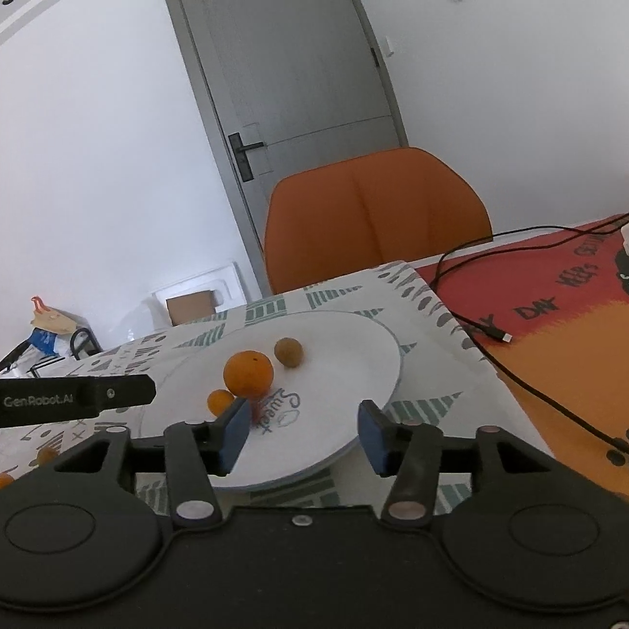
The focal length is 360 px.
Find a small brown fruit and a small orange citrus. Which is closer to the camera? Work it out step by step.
Small brown fruit: at (287, 350), depth ≈ 31.9 cm
Small orange citrus: at (247, 374), depth ≈ 28.2 cm
Depths: 28.2 < 31.9
Answer: small orange citrus
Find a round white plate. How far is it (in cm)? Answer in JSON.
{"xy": [352, 363], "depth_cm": 28.1}
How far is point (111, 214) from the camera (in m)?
1.564
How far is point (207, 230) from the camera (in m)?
1.639
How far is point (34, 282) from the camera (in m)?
1.650
